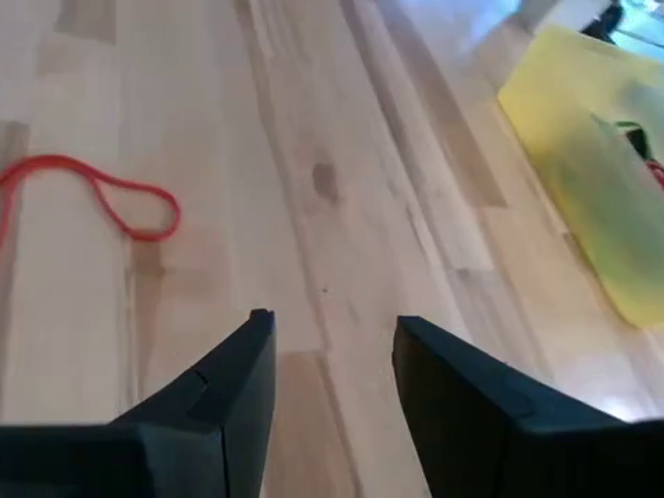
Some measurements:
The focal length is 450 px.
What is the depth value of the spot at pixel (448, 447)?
3.0 inches
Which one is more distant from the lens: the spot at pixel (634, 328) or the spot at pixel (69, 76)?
The spot at pixel (634, 328)
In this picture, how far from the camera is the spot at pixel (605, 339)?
12.1 inches
